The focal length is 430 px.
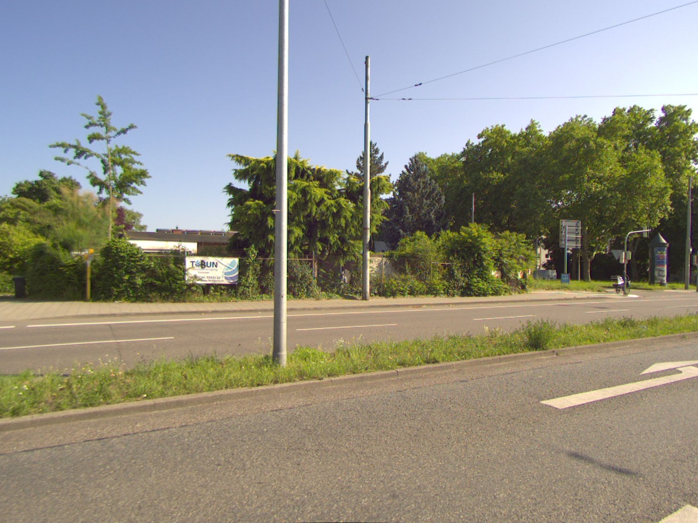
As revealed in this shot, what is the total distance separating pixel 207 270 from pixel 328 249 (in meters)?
6.10

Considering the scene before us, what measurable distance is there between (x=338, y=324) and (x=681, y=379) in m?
7.14

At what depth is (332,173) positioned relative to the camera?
19.0 m

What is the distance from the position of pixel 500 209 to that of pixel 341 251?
40.3m

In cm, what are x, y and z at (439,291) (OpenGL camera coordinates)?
(489, -157, -2312)

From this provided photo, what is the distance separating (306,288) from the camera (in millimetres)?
18820

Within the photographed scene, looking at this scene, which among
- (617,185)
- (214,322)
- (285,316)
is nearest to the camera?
(214,322)

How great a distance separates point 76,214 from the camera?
17.5 meters

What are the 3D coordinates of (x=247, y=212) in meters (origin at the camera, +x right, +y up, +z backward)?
(-4.15, 1.93, -17.46)

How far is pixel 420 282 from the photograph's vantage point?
24248 mm

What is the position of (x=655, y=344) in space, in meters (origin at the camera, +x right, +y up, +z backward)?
(6.16, -1.61, -8.71)

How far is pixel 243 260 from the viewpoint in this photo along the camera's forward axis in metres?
17.4

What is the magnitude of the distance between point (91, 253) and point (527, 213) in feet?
141

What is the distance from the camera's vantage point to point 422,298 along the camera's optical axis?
67.9 feet

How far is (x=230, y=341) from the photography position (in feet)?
27.2

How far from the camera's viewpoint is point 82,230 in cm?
1675

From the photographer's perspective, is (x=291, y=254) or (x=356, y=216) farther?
(x=356, y=216)

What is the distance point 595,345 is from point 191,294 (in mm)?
13605

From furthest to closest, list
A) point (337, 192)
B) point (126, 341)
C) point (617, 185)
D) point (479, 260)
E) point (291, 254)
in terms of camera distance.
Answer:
point (617, 185), point (479, 260), point (337, 192), point (291, 254), point (126, 341)

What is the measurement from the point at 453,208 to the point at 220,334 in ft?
199

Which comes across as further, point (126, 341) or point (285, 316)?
point (285, 316)

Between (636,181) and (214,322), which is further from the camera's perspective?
(636,181)

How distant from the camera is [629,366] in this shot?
671 centimetres
